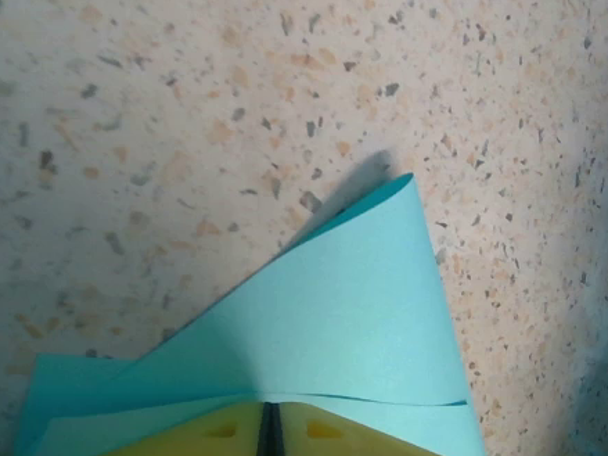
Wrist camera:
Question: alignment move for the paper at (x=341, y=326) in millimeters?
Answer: right: 13, up: 11

